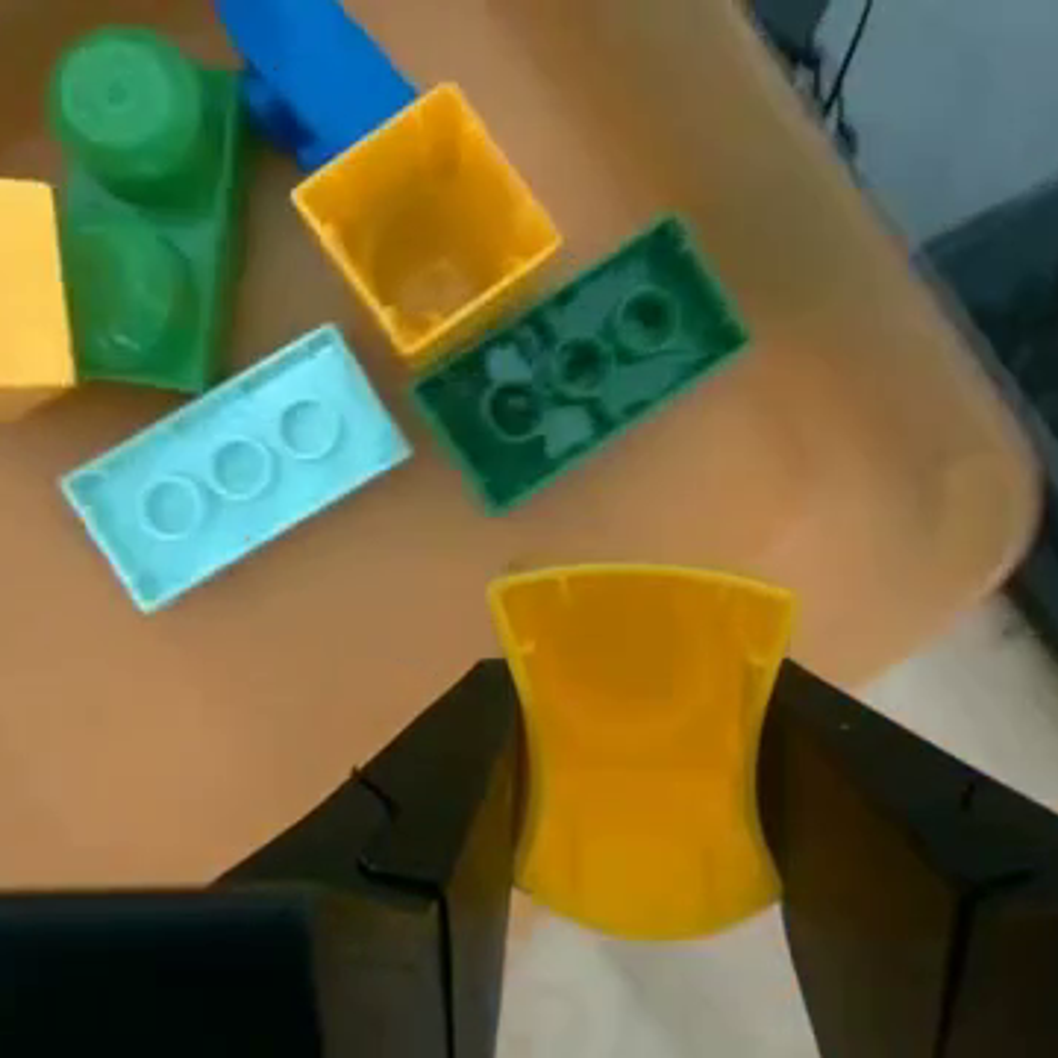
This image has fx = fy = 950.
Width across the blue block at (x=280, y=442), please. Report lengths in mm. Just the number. 31
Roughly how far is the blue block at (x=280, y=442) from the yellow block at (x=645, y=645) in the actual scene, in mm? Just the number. 121
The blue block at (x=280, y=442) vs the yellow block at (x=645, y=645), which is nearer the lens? yellow block
